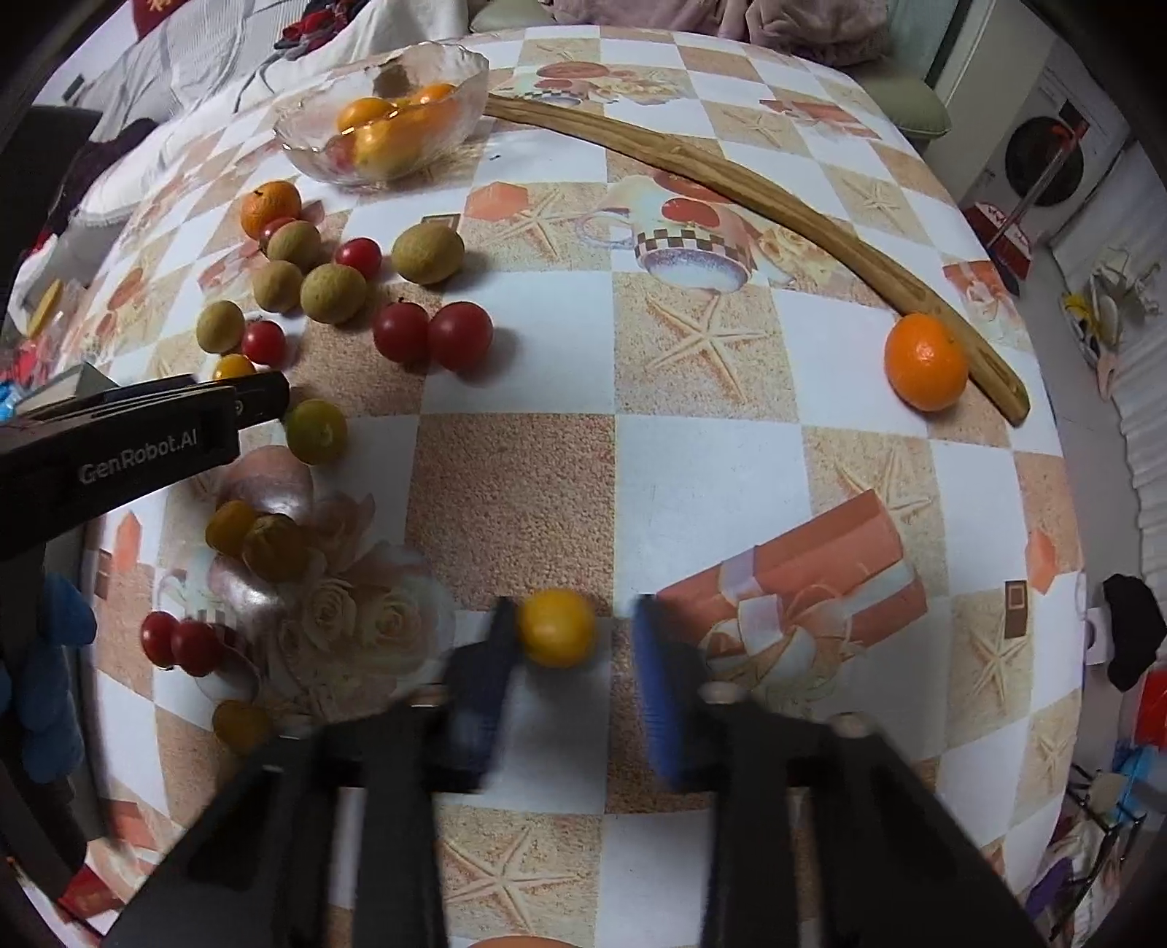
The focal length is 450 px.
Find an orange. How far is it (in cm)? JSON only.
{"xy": [277, 199], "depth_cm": 15.7}
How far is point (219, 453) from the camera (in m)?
0.087
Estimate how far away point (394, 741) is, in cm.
6.5
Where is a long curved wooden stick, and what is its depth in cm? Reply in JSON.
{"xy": [735, 182], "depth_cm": 16.4}
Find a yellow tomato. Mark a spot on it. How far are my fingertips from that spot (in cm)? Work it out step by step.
Where the fingertips would meet: pixel (576, 621), depth ~ 12.9 cm
Yellow tomato: pixel (556, 620), depth ~ 11.1 cm
Ahead = object depth - fingertip depth = 11.1 - 12.9 = -1.8 cm
Right of the fingertips ~ -0.5 cm
Down from the fingertips ~ -0.6 cm
Distance = sqrt(ahead**2 + right**2 + down**2) = sqrt((-1.8)**2 + (-0.5)**2 + (-0.6)**2) = 2.0 cm
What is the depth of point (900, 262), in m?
0.164
